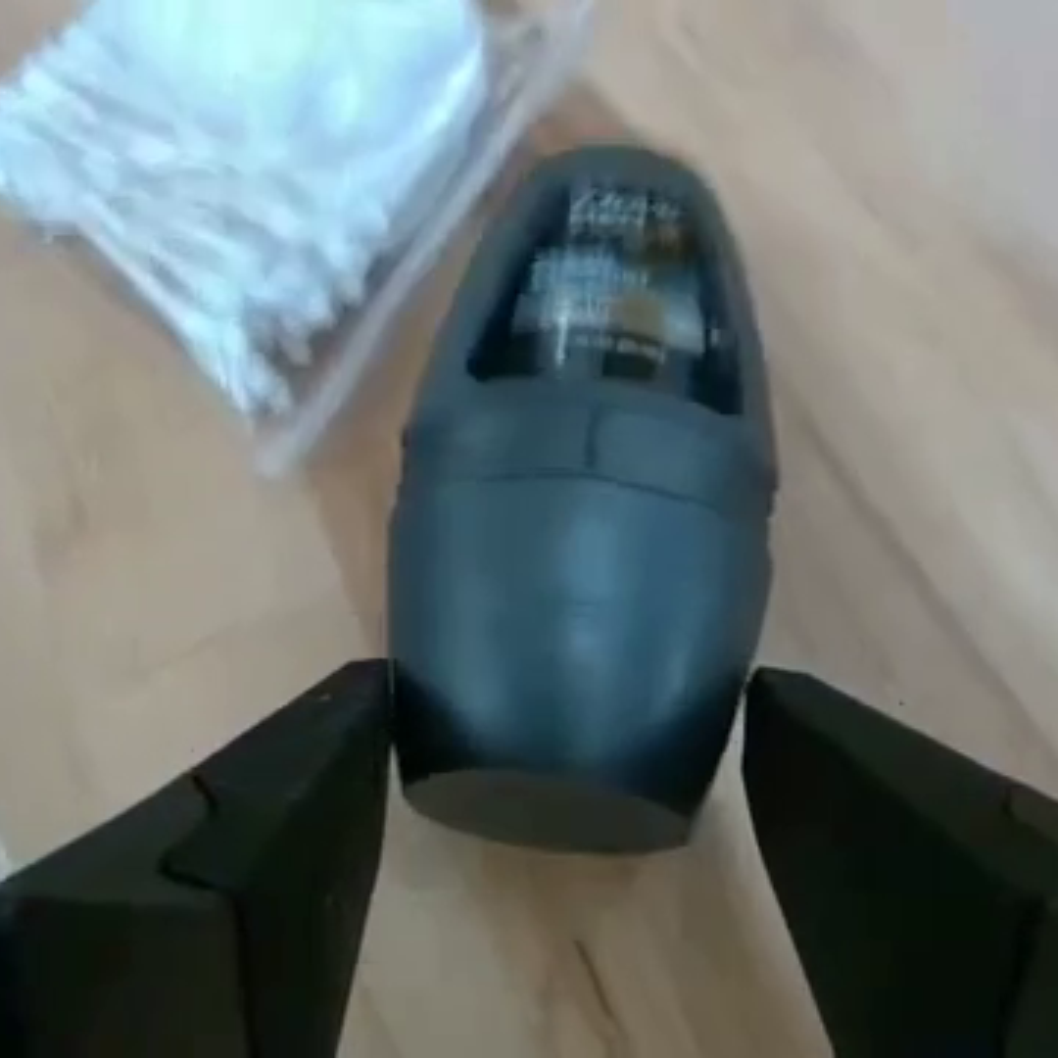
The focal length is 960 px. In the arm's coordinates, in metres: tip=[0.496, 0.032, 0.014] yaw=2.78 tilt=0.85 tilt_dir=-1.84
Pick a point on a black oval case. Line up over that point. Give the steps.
Black oval case: at (580, 501)
Going straight down, the gripper lands at: (569, 696)
Error right in the picture ≈ 0.002 m
Error up in the picture ≈ 0.015 m
Picture right, in the arm's axes = (cos(yaw), sin(yaw)) = (cos(2.78), sin(2.78)) = (-0.935, 0.354)
Picture up, in the arm's axes = (-sin(yaw), cos(yaw)) = (-0.354, -0.935)
Move = error right × picture right + error up × picture up = 0.002 × (-0.935, 0.354) + 0.015 × (-0.354, -0.935) = (-0.007, -0.013) m
Target = tip + move = (0.496, 0.032) + (-0.007, -0.013) = (0.489, 0.019) m
Distance to move = √((-0.007)² + (-0.013)²) = 0.015 m
Lined up to begin with (within 0.02 m)? 0.015 < 0.02, so yes
